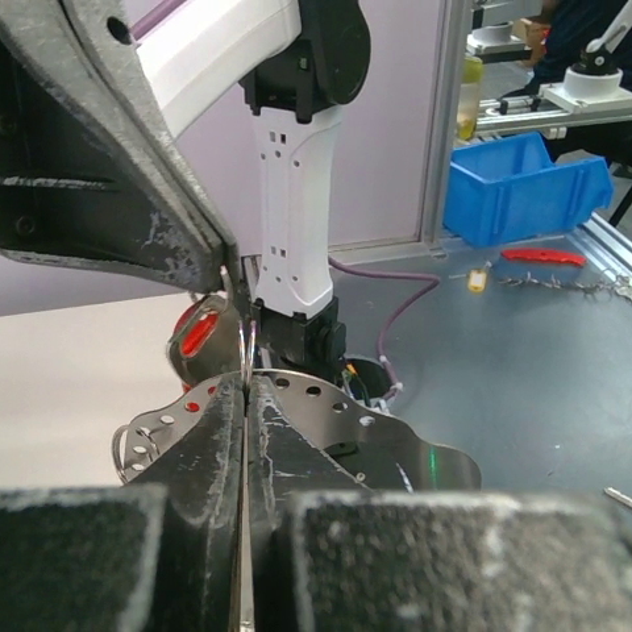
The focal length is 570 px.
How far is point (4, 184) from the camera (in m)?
0.17
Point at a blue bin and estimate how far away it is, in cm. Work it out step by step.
Location: (519, 196)
Opposite edges: (446, 202), (607, 171)
Size in pixels = √((607 − 446)² + (202 − 171)²) = 164 px
True size ≈ 23.6 cm
Distance from the camera = focal length × true size / size in pixels = 570 × 23.6 / 164 = 82.0 cm
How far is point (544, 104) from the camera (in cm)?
129.7
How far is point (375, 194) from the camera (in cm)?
86.5
